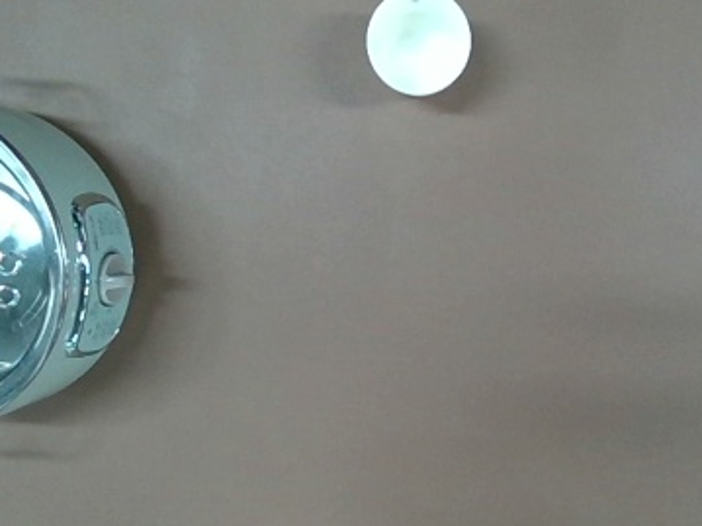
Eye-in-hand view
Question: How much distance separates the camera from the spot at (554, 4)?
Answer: Around 24.6 inches.

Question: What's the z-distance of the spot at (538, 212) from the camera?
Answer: Around 25.1 inches.

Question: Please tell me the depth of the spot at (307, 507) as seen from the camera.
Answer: Around 26.6 inches.

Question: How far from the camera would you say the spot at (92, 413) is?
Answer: Around 27.0 inches.

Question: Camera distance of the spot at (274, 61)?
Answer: Around 25.6 inches.

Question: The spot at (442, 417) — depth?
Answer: Around 25.9 inches.

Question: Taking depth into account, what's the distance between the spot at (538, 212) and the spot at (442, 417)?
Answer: Around 7.8 inches.

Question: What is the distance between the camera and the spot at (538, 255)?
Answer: Around 25.2 inches.

